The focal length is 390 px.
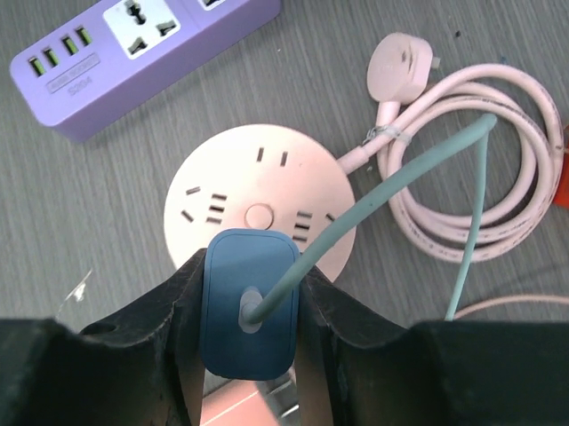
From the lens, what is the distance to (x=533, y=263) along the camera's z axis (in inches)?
9.01

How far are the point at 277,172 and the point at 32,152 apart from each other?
15.9cm

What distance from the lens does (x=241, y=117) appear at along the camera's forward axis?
0.770 ft

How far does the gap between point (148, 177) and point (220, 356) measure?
15.4cm

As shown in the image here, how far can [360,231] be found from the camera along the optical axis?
23.0cm

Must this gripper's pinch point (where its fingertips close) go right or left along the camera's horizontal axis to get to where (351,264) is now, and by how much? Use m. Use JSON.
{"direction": "right", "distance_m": 0.052}

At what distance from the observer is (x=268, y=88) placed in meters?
0.237

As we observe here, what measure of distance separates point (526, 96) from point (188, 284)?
23.6cm

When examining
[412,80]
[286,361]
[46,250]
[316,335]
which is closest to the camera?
[316,335]

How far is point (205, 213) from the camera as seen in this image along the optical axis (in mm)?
199

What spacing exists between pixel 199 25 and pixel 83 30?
0.068m

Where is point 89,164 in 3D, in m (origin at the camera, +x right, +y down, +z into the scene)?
(-0.121, -0.030, 0.231)

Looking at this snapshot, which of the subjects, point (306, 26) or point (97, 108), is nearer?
point (97, 108)

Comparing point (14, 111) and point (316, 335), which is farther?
point (14, 111)

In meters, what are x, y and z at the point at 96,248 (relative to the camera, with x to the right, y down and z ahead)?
(-0.114, 0.022, 0.226)

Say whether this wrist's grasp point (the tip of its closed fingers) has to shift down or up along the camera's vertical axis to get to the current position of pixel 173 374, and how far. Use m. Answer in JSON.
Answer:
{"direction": "down", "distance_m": 0.018}

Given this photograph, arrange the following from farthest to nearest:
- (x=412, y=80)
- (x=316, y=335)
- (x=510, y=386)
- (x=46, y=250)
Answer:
(x=46, y=250), (x=412, y=80), (x=316, y=335), (x=510, y=386)

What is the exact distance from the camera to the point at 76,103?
0.203m

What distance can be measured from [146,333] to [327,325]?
35 mm

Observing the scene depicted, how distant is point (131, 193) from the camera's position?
22.9 cm

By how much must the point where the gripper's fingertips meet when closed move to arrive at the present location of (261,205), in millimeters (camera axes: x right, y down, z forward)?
(1, -21, 51)

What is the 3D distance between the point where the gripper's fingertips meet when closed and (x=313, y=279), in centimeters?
4.4

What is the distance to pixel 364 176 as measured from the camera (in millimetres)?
232

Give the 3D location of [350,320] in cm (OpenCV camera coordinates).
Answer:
(1.4, 2.2, 8.0)

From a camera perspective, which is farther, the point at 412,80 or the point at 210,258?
the point at 412,80

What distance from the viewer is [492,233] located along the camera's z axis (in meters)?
0.218

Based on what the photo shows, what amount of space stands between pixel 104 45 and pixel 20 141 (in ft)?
0.282
